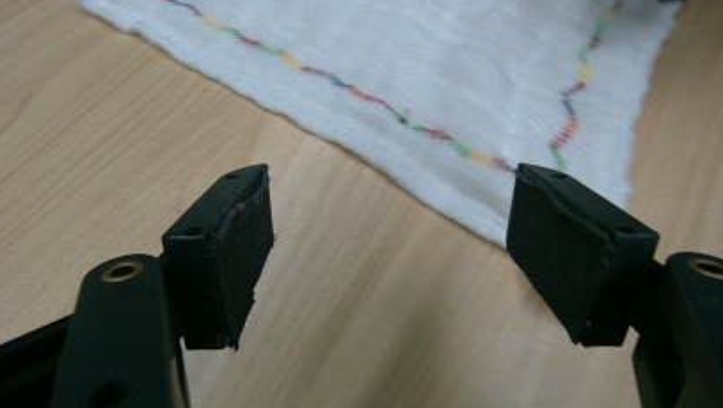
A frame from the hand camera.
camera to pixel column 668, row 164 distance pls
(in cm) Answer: In camera coordinates, pixel column 668, row 164 has a depth of 15.6 cm.
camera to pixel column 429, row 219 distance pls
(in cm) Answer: In camera coordinates, pixel column 429, row 219 has a depth of 14.6 cm.
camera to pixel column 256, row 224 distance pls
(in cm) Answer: In camera coordinates, pixel column 256, row 224 has a depth of 9.5 cm.
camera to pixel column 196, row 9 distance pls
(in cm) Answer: In camera coordinates, pixel column 196, row 9 has a depth of 20.4 cm.
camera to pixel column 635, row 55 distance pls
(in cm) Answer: In camera coordinates, pixel column 635, row 55 has a depth of 18.5 cm.
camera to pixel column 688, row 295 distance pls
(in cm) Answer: In camera coordinates, pixel column 688, row 295 has a depth of 6.0 cm.
